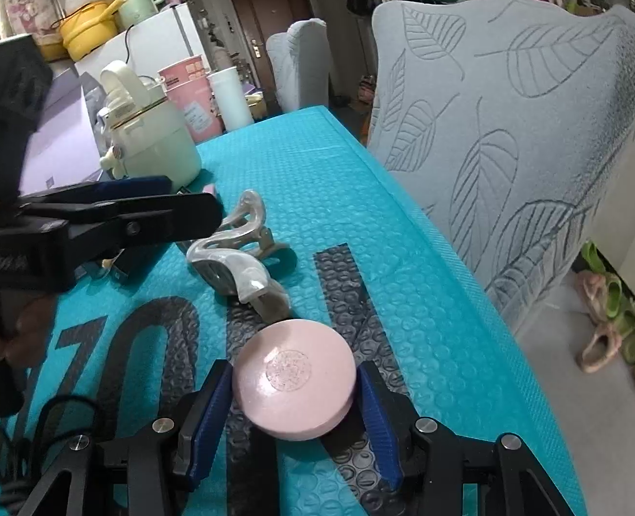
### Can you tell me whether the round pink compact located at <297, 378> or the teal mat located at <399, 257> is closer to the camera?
The round pink compact.

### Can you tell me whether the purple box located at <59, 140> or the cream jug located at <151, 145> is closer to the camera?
The cream jug.

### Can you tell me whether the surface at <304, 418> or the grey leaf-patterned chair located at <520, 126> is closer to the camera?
The surface at <304, 418>.

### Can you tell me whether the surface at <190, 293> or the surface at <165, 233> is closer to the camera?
The surface at <165, 233>.

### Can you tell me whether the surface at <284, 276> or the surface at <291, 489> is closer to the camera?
The surface at <291, 489>.

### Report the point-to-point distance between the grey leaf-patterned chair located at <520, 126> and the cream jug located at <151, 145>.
About 0.363m.

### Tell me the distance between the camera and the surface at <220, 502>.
About 0.090m.

